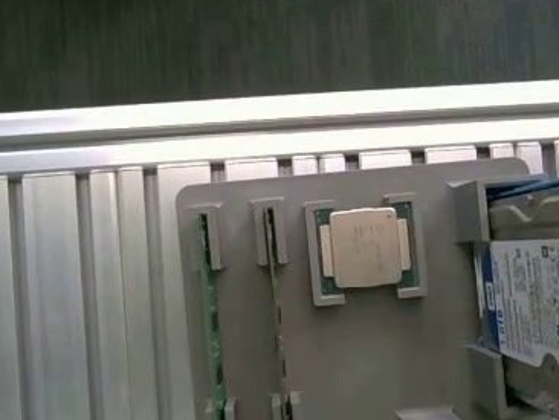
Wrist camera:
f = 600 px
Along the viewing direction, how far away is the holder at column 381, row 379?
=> 34.2cm.
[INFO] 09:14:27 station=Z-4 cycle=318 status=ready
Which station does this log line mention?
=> The log line mentions station Z-4.
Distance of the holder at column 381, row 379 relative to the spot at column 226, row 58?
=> 96.1cm.
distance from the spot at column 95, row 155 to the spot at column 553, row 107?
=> 27.8cm.
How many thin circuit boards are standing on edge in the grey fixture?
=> Two boards
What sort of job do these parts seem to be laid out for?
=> It looks like computer parts are set out in a fixture for sorting or assembly, though no action is visible.
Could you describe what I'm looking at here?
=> A grey fixture holding computer parts sits on a ribbed, silvery metal surface. It has thin circuit boards standing on edge, a processor with a metal lid, and what looks like a hard drive at the right. Behind the metal surface is a dark background.
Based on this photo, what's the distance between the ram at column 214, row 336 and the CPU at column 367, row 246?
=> 9.8cm.
